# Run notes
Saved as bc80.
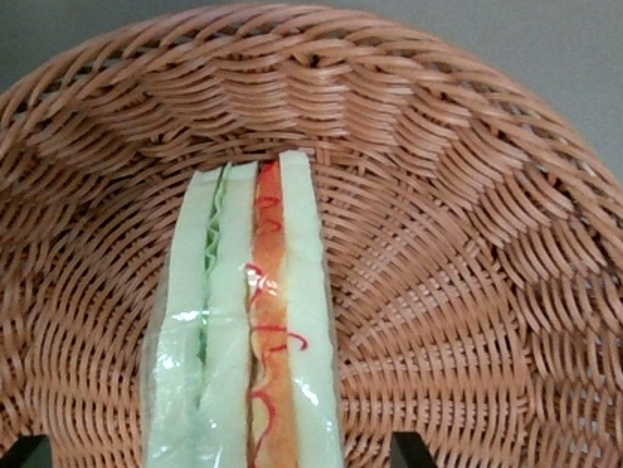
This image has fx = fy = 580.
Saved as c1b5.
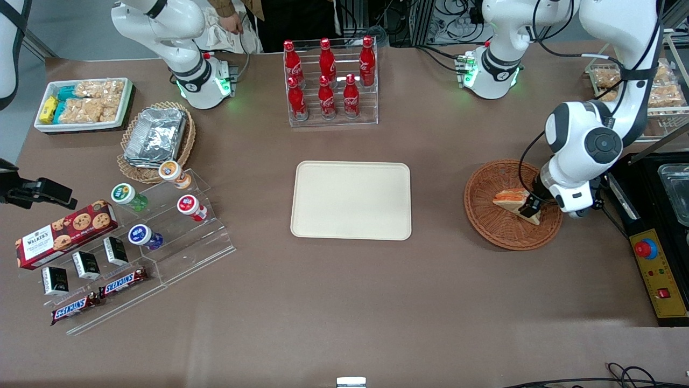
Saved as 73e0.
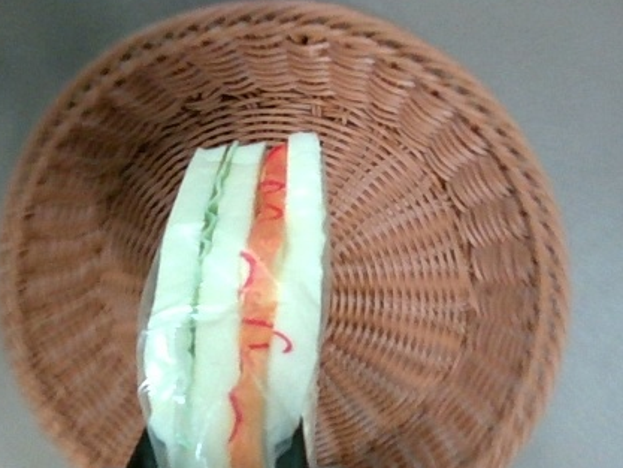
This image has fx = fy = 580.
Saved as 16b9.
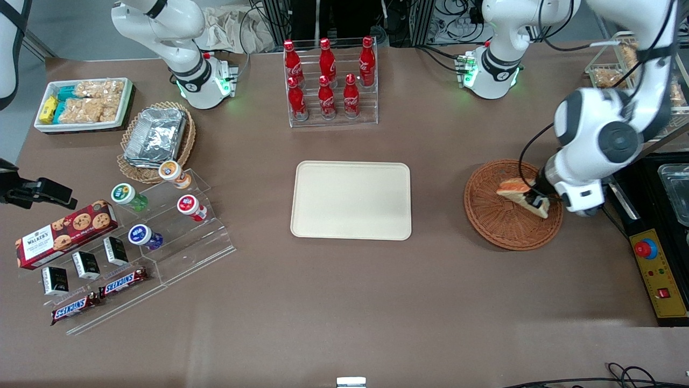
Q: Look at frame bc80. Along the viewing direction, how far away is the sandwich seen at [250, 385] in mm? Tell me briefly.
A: Maybe 154 mm.
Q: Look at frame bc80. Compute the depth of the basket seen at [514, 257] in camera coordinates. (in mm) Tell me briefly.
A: About 230 mm.
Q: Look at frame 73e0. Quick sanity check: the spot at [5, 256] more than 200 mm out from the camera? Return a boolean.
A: True
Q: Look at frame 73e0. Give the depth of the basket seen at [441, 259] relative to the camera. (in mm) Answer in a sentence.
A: It's 323 mm away.
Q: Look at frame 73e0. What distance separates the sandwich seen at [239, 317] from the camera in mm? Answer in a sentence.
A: I'd estimate 137 mm.
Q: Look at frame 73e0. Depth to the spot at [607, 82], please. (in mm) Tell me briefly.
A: 313 mm.
